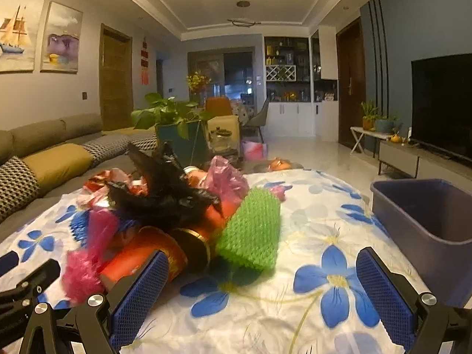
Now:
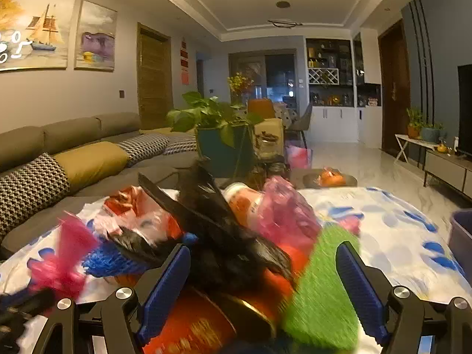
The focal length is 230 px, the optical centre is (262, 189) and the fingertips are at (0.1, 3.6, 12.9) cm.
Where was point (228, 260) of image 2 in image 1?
[180, 199]
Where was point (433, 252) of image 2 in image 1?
[350, 210]
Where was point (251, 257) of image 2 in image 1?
[195, 196]
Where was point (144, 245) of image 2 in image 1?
[121, 192]
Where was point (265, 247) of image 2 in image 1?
[205, 192]
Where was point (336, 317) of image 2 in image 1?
[255, 244]
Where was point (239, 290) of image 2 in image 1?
[186, 223]
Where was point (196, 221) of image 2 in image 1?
[159, 179]
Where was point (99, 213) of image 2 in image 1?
[81, 193]
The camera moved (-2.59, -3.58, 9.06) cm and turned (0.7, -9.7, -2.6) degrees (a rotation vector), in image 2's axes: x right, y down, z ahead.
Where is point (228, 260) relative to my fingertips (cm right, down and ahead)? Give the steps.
In image 1: (180, 199)
Lens distortion: small
Without the rotation = (180, 199) rotated by (-0.7, 9.7, 2.6) degrees = (221, 199)
Disparity in y = 199 - 260 = -61 px
Pixels from centre = 199 - 189 = 10 px
Depth = (focal length * move down - pixels from centre * move ahead) / disparity = (230 * (-3.58) - 10 * 9.06) / (-61) = (-823.4 - 90.6) / (-61) = -914 / (-61) = 15.0 cm
Right of the camera ~ -2.3 cm
Down from the camera ~ 4.9 cm
Offset = (right, down, depth) - fingertips = (-2.3, 4.9, 15.0) - (0.1, 3.6, 12.9) = (-2.4, 1.3, 2.1) cm
Between the fingers? no
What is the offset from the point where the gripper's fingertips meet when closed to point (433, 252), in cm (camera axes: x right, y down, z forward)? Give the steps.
In image 1: (350, 210)
Lens distortion: too large to triangulate
Estimated depth ~ 22.8 cm
Right of the camera ~ 22.1 cm
Down from the camera ~ 8.2 cm
Offset = (right, down, depth) - fingertips = (22.1, 8.2, 22.8) - (0.1, 3.6, 12.9) = (22.0, 4.6, 9.9) cm
Between the fingers? no
